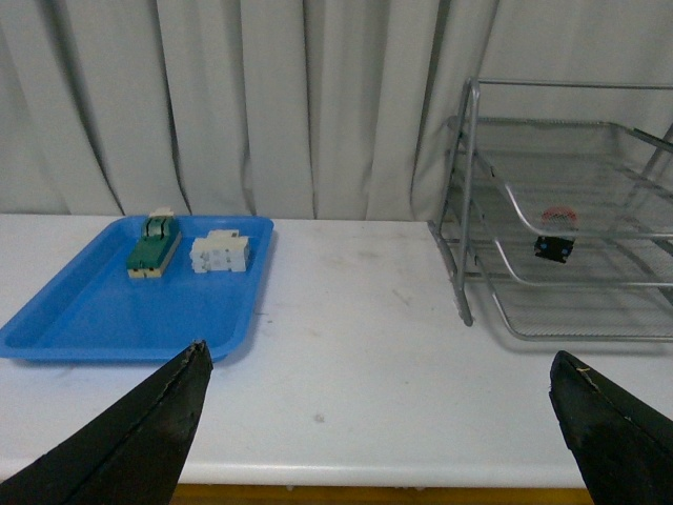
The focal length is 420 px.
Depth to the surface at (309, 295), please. Approximately 22.2 inches.
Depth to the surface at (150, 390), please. Approximately 3.1 inches.
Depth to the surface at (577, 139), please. Approximately 25.6 inches.
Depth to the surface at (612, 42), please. Approximately 22.7 inches.
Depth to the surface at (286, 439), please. Approximately 14.8 inches.
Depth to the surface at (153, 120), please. Approximately 25.2 inches.
